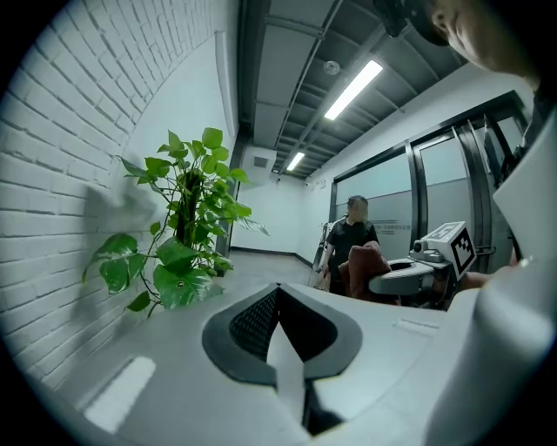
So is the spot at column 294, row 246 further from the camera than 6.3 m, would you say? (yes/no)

No.

